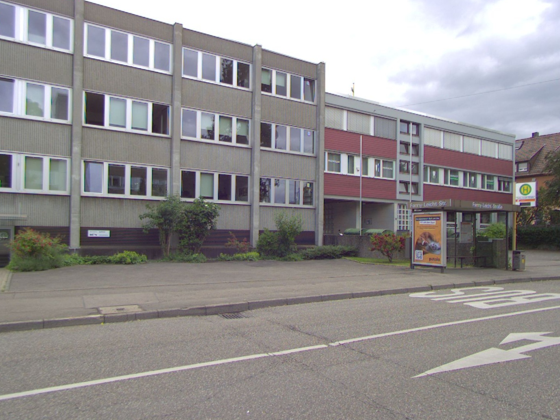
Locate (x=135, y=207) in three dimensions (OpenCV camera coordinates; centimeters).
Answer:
(-739, -14, 1998)

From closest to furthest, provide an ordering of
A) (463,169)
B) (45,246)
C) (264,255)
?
(45,246), (264,255), (463,169)

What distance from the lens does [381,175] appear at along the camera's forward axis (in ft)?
103

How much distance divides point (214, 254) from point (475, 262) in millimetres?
12582

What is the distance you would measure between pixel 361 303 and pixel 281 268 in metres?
5.41

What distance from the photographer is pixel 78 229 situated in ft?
60.4

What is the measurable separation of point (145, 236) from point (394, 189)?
1972cm

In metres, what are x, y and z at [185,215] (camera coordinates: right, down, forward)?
(-4.79, 0.28, 19.88)

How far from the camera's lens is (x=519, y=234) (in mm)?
39813

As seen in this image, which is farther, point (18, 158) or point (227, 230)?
point (227, 230)

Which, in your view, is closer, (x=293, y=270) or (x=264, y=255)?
(x=293, y=270)

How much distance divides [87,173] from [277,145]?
38.0 feet

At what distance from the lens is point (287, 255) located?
2193 cm

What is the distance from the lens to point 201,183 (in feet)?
73.4

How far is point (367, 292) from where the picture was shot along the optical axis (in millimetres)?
10606

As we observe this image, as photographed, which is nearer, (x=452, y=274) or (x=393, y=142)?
(x=452, y=274)

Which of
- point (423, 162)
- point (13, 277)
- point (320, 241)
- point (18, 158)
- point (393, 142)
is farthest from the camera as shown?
point (423, 162)

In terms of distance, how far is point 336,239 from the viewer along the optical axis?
25032mm

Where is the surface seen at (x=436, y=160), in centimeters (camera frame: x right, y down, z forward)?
(1299, -394, 3472)

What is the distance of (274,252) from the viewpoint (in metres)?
22.4

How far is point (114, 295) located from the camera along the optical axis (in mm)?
8435

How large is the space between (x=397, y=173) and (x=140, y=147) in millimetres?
20370

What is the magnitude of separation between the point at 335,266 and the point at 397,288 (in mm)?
4087
